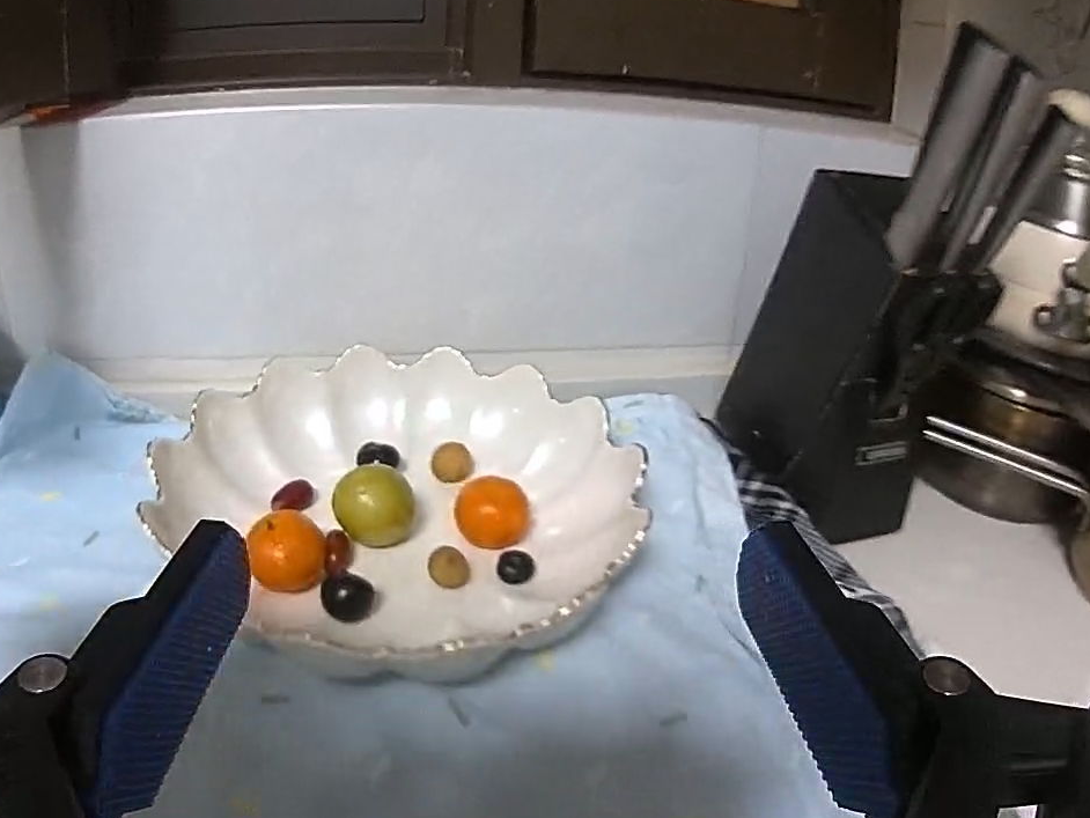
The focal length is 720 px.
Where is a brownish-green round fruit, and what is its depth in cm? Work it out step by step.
Pixel: (370, 502)
Endpoints: (332, 505), (413, 505)
Span in pixels = 413 - 332 = 81 px
Real span ~ 4.6 cm
Distance = focal length * real span / span in pixels = 720 * 4.6 / 81 = 40.9 cm
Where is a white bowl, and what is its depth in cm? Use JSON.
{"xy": [300, 425], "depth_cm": 46.9}
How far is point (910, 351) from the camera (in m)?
0.349
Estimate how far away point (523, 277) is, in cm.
51.7
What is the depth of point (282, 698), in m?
0.297
